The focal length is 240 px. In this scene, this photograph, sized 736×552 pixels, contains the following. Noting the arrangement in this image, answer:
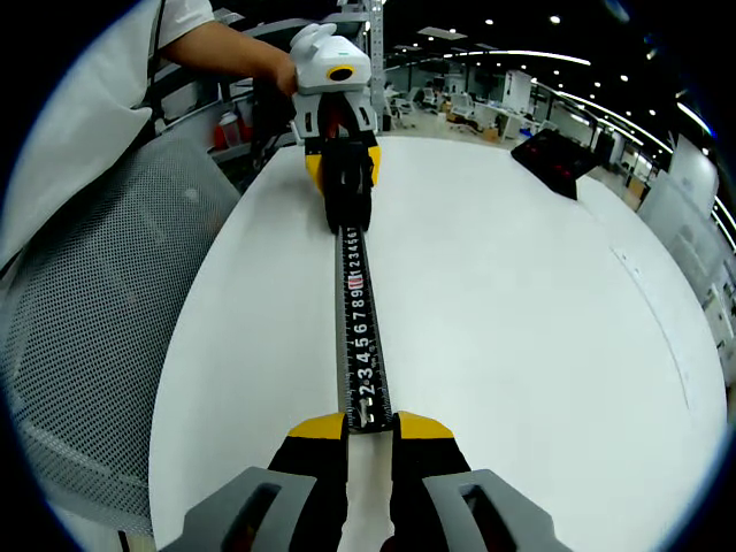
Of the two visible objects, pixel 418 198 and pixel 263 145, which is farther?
pixel 263 145

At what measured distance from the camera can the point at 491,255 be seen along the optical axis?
212 mm

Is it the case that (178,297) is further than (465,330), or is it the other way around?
(178,297)

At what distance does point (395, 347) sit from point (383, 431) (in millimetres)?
57

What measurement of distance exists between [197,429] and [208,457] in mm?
21

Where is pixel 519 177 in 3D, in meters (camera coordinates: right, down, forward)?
(0.275, -0.211, 0.354)

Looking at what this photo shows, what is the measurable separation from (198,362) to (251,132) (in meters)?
1.24

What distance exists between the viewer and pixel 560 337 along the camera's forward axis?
0.504 ft

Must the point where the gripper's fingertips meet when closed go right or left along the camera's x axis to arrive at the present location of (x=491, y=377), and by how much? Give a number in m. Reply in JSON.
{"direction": "right", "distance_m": 0.075}

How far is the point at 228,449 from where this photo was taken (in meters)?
0.11

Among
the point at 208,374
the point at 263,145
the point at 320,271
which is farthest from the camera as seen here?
the point at 263,145

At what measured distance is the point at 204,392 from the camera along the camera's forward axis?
13.0cm

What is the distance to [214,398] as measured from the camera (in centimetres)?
12.8

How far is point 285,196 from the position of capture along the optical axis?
29.2 centimetres

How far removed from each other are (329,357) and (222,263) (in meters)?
0.15

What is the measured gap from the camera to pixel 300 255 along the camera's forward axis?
21.3cm

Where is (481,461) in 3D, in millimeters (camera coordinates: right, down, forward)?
(64, 99, 105)

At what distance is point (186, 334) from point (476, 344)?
22.6 centimetres

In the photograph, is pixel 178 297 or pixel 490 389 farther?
pixel 178 297

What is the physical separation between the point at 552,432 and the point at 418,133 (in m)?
3.71

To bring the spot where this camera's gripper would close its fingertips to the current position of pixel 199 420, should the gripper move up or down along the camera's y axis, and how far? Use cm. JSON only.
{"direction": "down", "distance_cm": 2.4}

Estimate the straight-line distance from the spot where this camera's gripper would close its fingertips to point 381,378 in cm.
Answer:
1.4

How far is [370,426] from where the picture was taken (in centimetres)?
11.0

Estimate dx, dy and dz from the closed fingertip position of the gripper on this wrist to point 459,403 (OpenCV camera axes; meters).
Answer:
(0.050, 0.006, 0.005)

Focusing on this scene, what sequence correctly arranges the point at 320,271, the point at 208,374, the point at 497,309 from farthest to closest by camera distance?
the point at 320,271 > the point at 497,309 > the point at 208,374

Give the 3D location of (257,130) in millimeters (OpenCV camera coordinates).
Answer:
(-548, -779, 893)

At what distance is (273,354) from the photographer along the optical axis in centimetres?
15.2
